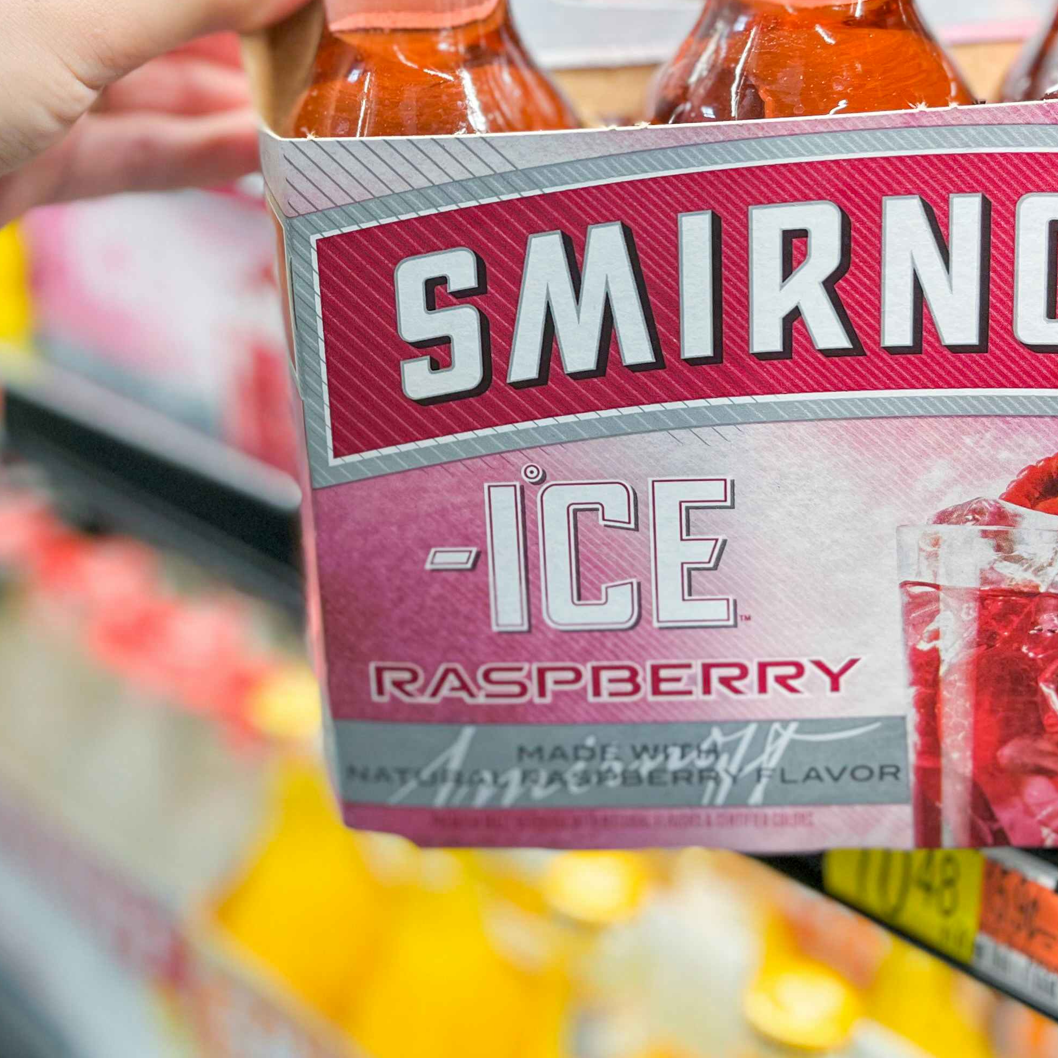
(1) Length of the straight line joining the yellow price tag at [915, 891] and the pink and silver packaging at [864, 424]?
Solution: 9.3 cm
